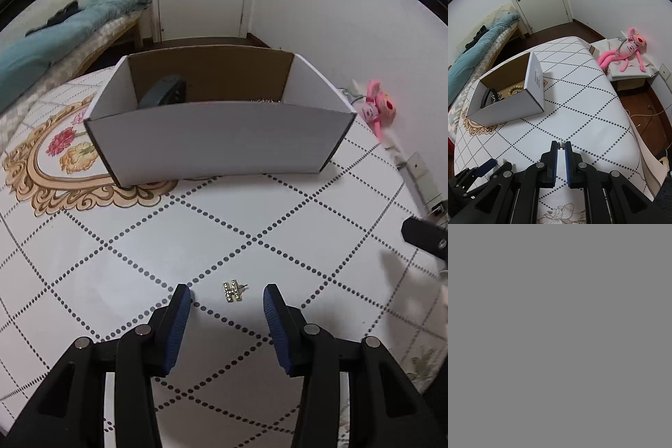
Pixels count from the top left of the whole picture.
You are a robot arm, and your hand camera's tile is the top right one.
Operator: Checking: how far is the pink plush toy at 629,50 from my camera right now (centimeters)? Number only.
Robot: 48.2
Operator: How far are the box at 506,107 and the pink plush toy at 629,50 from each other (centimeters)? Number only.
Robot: 72.4
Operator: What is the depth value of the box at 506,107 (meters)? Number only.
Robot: 0.171
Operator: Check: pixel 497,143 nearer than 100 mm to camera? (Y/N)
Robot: N
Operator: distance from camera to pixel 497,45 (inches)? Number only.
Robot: 29.8
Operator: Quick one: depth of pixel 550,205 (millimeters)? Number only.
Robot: 122
